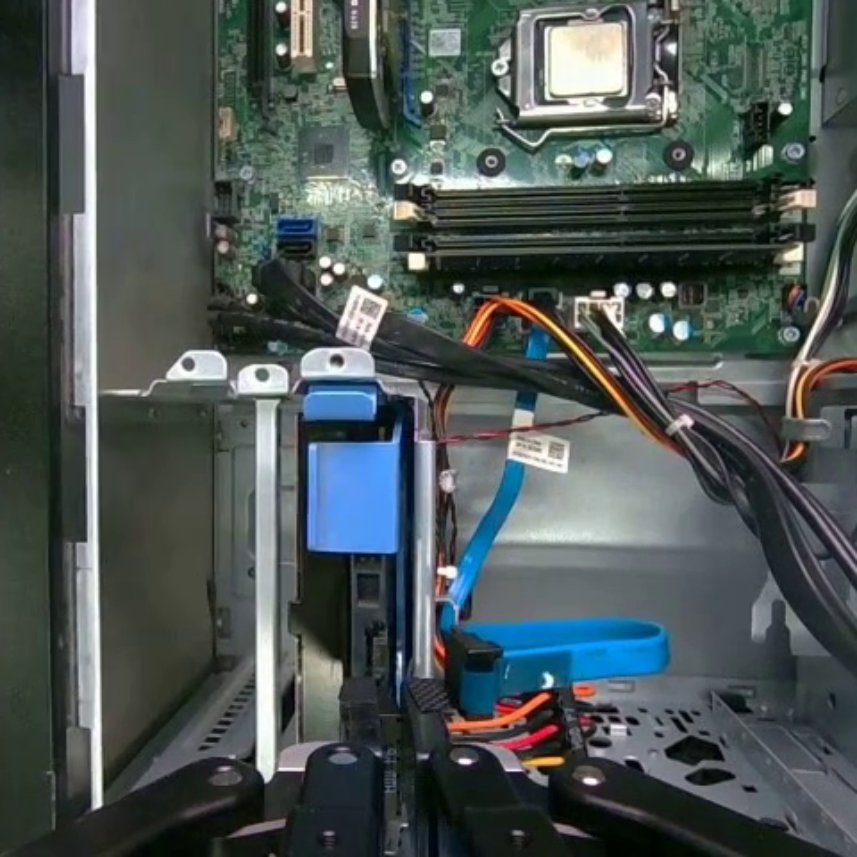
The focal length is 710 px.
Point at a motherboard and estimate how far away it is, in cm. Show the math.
Location: (561, 156)
Edge pixels: (216, 178), (807, 178)
Size in the image = 807 − 216 = 591 px
Real size ≈ 24.4 cm
Depth = focal length × real size ÷ size in the image = 710 × 24.4 ÷ 591 = 29.3 cm
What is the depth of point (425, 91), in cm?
30.0
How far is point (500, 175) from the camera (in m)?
0.297
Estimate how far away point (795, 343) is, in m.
0.283
